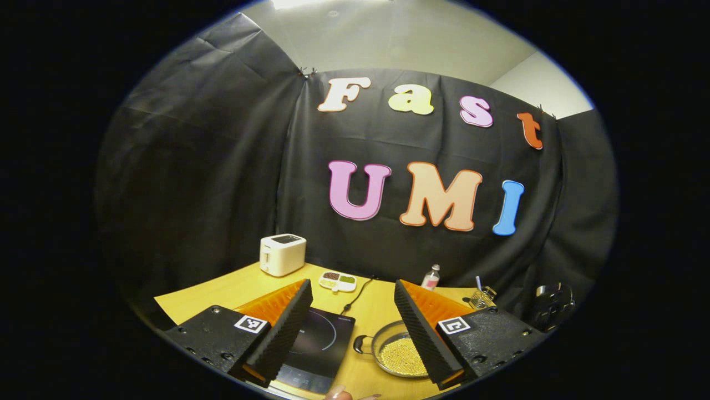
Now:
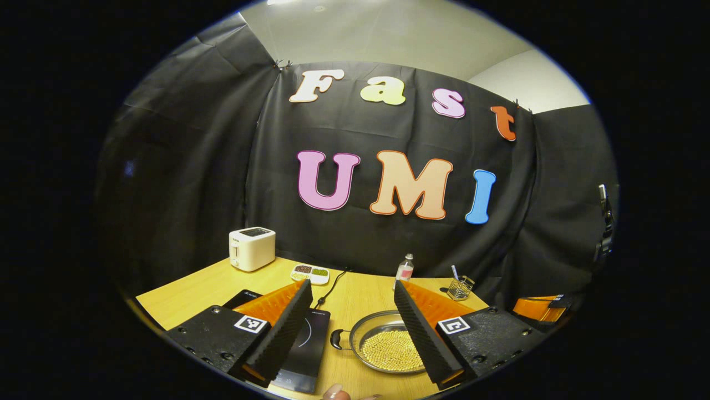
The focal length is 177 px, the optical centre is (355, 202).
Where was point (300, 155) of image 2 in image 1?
[332, 165]
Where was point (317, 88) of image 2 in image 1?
[345, 96]
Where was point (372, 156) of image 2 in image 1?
[403, 168]
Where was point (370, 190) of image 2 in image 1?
[400, 201]
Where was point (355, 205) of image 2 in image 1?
[385, 216]
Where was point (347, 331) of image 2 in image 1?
[370, 337]
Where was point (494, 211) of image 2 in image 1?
[521, 222]
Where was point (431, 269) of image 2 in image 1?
[456, 279]
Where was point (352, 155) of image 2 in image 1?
[383, 166]
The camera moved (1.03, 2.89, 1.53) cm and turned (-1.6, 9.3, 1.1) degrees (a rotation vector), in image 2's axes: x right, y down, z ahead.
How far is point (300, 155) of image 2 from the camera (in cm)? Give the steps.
In image 1: (332, 165)
Lens distortion: too large to triangulate
Estimated depth ≈ 78.5 cm
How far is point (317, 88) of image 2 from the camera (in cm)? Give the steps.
In image 1: (345, 96)
Lens distortion: too large to triangulate
Estimated depth ≈ 75.6 cm
